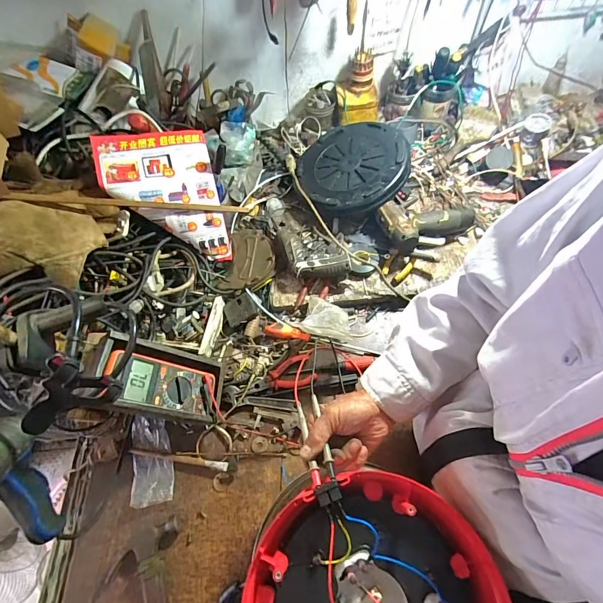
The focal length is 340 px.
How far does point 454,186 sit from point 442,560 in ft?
2.329

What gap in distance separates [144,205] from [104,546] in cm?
55.5

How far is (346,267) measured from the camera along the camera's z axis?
658mm

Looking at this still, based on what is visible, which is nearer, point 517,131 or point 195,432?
point 195,432

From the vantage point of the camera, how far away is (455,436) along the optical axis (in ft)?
1.320

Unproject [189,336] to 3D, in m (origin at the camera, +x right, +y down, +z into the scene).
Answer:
(-0.207, 0.064, 0.636)

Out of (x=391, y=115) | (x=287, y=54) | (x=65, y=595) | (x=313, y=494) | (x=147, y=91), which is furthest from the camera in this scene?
(x=391, y=115)

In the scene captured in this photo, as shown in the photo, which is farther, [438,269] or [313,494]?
[438,269]

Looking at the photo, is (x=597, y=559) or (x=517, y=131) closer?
(x=597, y=559)

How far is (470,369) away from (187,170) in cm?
59.9

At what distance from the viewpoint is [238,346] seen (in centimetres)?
66.2

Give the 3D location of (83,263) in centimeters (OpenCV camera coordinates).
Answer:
(-36.8, -6.4, 58.0)

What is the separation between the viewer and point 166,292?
63.3cm

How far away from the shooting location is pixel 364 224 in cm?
74.2

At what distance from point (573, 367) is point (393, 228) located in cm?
46.0

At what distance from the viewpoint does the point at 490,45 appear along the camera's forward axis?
75.4 centimetres

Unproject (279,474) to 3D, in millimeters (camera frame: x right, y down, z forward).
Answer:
(-37, 283, 563)

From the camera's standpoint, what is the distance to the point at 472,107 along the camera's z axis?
82.0 centimetres

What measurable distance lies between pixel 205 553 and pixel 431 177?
2.784 feet

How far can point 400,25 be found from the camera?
75.5cm

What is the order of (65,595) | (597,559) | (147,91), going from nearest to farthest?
(597,559) < (65,595) < (147,91)

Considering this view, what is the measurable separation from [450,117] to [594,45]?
34.0cm

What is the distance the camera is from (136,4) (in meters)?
0.702
